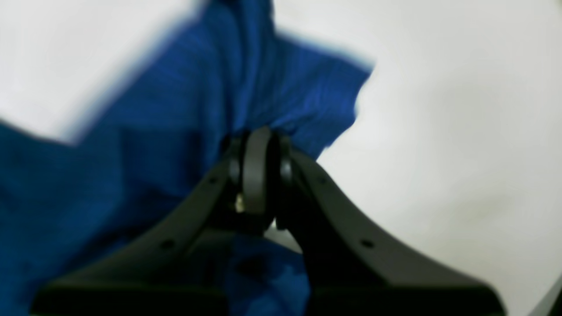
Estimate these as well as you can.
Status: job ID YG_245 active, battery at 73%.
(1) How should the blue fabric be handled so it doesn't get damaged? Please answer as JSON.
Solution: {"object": "blue fabric", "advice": ["grip a fold gently", "lift slowly", "avoid pulling hard if it snags"]}
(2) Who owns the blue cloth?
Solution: Can't tell from the photo.
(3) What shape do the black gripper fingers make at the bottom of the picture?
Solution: They are wide at the bottom and taper to a narrow tip toward the middle.
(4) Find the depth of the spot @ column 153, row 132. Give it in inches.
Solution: 4.7in.
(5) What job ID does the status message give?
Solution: YG_245
